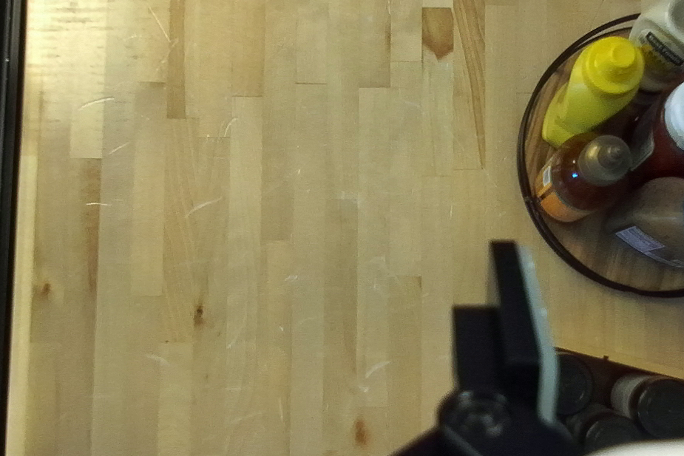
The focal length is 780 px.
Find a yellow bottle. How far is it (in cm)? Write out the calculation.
Location: (606, 72)
Edge pixels: (568, 79), (618, 109)
Size in the image = sqrt((618 - 568)^2 + (109 - 79)^2) = 58 px
Real size ≈ 4.2 cm
Distance = focal length * real size / size in the image = 780 * 4.2 / 58 = 56.5 cm
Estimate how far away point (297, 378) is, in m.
0.672
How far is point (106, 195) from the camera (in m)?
0.683
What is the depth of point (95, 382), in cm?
67.0
